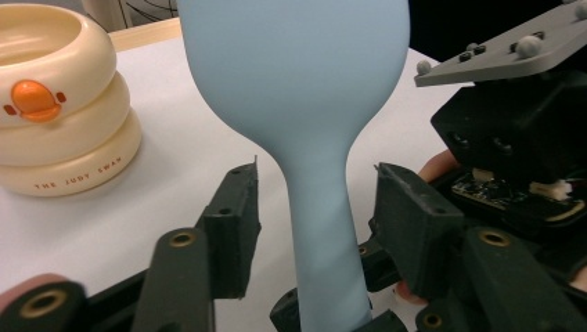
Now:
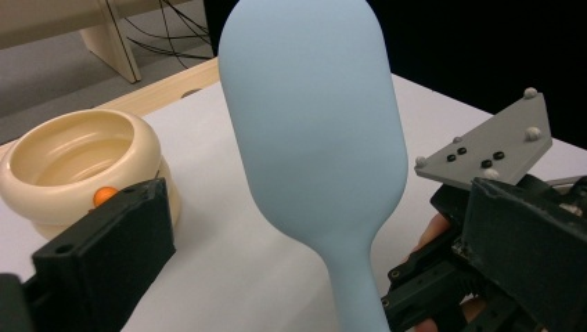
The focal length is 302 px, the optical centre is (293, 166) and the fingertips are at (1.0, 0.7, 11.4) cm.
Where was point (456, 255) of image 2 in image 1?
[457, 195]
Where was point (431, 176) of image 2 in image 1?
[438, 78]
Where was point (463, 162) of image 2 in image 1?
[482, 57]
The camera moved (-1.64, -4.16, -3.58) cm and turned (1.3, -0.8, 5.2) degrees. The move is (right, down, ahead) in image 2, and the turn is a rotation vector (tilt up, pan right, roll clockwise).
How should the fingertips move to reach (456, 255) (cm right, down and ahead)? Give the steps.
In image 1: (457, 195)
Lens distortion: small
Corrected for the turn = (457, 195) rotated by (-1.3, 0.8, -5.2) degrees = (465, 187)
Disparity in y = 187 - 255 = -68 px
Pixels from centre = 187 - 166 = 21 px
Depth = (focal length × move down - pixels from centre × move ahead) / disparity = (302 × (-4.16) - 21 × (-3.58)) / (-68) = (-1256.32 - (-75.18)) / (-68) = -1181.14 / (-68) = 17.4 cm
Right of the camera = (x - centre x) × depth / focal length = (456 - 293) × 17.4 / 302 = 9.4 cm
Down from the camera = (y - centre y) × depth / focal length = (255 - 166) × 17.4 / 302 = 5.1 cm
From the fingertips = (right, down, depth) - fingertips = (9.4, 5.1, 17.4) - (1.0, 0.7, 11.4) = (8.4, 4.4, 6.0) cm
Would the fingertips close on that exact spot? no
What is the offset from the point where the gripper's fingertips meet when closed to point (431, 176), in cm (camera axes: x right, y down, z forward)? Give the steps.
In image 1: (438, 78)
Lens distortion: small
Corrected for the turn = (438, 78) rotated by (-1.3, 0.8, -5.2) degrees = (434, 72)
Disparity in y = 72 - 176 = -104 px
Pixels from centre = 72 - 166 = -94 px
Depth = (focal length × move down - pixels from centre × move ahead) / disparity = (302 × (-4.16) - (-94) × (-3.58)) / (-104) = (-1256.32 - 336.52) / (-104) = -1592.84 / (-104) = 15.3 cm
Right of the camera = (x - centre x) × depth / focal length = (431 - 293) × 15.3 / 302 = 7.0 cm
Down from the camera = (y - centre y) × depth / focal length = (176 - 166) × 15.3 / 302 = 0.5 cm
From the fingertips = (right, down, depth) - fingertips = (7.0, 0.5, 15.3) - (1.0, 0.7, 11.4) = (6.0, -0.2, 3.9) cm
Would the fingertips close on that exact spot? no
